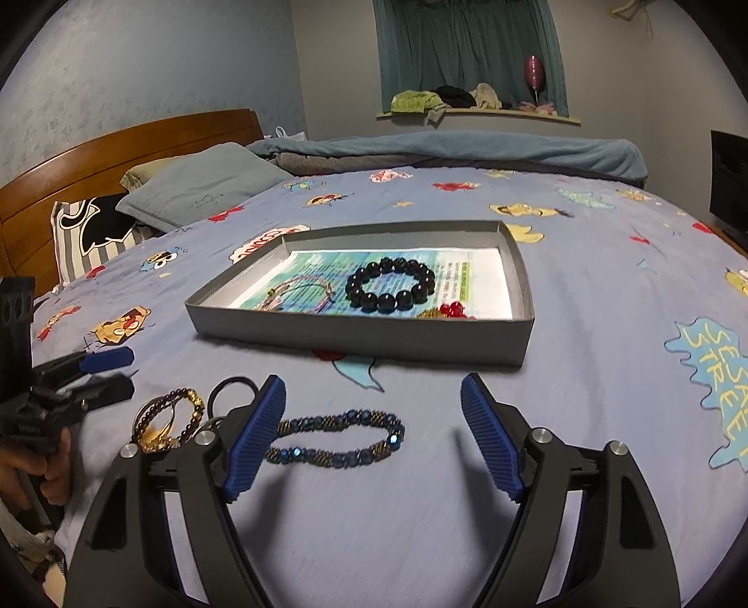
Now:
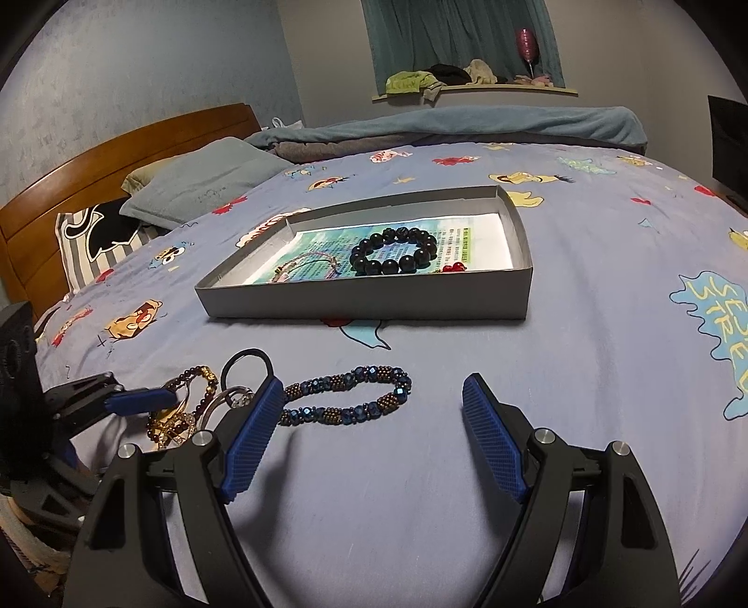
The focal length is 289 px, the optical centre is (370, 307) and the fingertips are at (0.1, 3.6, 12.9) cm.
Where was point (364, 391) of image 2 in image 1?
[356, 434]
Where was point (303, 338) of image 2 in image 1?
[294, 371]
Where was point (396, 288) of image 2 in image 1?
[393, 330]
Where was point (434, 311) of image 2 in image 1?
[430, 354]
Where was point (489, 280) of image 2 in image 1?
[489, 329]
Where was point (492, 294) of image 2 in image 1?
[491, 342]
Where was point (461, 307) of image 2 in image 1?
[458, 352]
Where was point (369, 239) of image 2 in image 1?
[366, 268]
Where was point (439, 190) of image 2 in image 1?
[440, 221]
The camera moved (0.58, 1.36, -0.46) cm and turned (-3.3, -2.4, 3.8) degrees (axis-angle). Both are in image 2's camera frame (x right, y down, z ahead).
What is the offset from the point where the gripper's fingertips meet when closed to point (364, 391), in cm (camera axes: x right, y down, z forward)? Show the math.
Same point in image 1: (356, 434)
Lens distortion: too large to triangulate
Estimated depth: about 14.8 cm
Right of the camera = (x - centre x) * depth / focal length = (364 - 370) * 14.8 / 289 = -0.3 cm
Down from the camera = (y - centre y) * depth / focal length = (391 - 307) * 14.8 / 289 = 4.3 cm
From the fingertips = (right, down, depth) - fingertips = (-0.3, 4.3, 14.8) - (0.1, 3.6, 12.9) = (-0.4, 0.7, 1.9) cm
Would the fingertips close on that exact spot? no
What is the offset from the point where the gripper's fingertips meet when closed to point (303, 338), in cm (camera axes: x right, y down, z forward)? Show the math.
Same point in image 1: (294, 371)
Lens distortion: too large to triangulate
Estimated depth: about 20.0 cm
Right of the camera: about -4.8 cm
Down from the camera: about 2.2 cm
From the fingertips = (right, down, depth) - fingertips = (-4.8, 2.2, 20.0) - (0.1, 3.6, 12.9) = (-4.9, -1.4, 7.1) cm
Would the fingertips close on that exact spot? no
